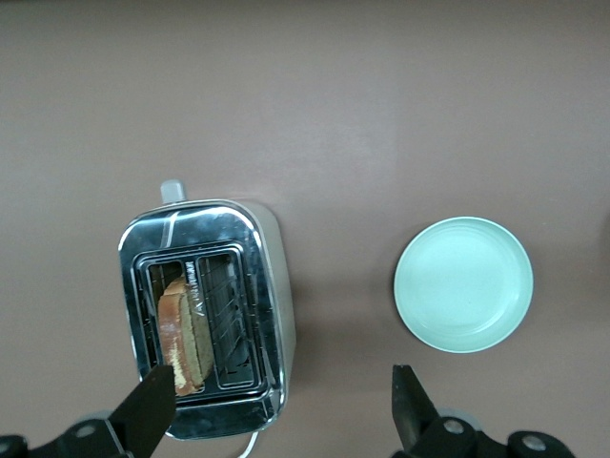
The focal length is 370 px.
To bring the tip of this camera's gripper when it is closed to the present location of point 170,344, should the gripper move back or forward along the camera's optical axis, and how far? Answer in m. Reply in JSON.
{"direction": "forward", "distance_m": 0.165}

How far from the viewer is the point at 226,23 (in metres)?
0.53

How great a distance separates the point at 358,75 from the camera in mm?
528

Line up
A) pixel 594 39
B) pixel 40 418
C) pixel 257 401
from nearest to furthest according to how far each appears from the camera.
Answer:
pixel 257 401 < pixel 594 39 < pixel 40 418

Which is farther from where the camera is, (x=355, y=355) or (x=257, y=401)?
(x=355, y=355)

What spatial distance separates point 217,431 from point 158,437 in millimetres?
288

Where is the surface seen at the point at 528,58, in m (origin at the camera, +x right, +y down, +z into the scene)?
(0.314, -0.248, 0.520)

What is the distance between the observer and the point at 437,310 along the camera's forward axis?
54.6 cm

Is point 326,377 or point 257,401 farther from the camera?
point 326,377

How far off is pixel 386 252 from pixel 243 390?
0.28 meters

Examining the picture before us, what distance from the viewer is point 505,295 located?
54.0cm

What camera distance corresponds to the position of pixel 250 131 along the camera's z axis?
539 mm

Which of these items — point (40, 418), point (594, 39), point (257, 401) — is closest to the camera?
point (257, 401)

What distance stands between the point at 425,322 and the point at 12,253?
635 millimetres

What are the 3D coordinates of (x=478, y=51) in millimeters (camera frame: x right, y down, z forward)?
(243, -259, 521)

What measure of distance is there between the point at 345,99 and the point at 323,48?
0.08 metres

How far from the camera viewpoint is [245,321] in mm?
377

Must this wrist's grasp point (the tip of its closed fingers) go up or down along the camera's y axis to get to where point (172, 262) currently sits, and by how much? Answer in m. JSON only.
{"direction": "up", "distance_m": 0.031}

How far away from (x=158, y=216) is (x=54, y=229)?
302mm

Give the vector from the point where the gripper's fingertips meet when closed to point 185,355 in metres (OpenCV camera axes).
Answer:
(-0.102, 0.049, 0.171)

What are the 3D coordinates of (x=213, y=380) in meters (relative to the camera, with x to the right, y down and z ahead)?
(-0.099, 0.155, 0.387)

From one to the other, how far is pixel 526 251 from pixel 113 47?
0.68 metres

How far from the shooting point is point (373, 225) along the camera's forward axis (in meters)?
0.55

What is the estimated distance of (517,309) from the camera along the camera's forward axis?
53.3 centimetres

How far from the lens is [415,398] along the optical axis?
4.76 inches

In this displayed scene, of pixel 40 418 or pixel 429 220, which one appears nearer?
pixel 429 220

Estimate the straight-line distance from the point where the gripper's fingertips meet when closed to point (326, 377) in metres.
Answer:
0.43
